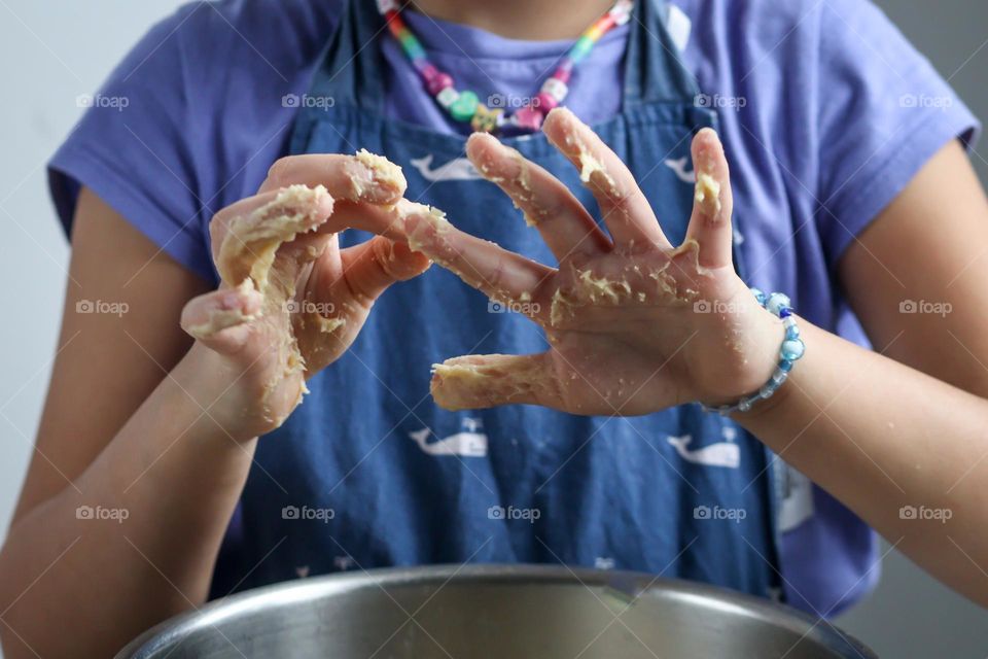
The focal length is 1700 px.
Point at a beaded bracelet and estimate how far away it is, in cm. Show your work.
Position in the image: (784, 353)
Endpoints: (746, 411), (788, 299)
Apparent size = √((788 - 746)² + (411 - 299)²) = 120 px
Real size ≈ 4.8 cm
Distance = focal length · real size / apparent size = 1700 · 4.8 / 120 = 68.0 cm
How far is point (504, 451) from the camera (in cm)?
83.2
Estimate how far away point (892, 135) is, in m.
0.820
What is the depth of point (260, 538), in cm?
84.4
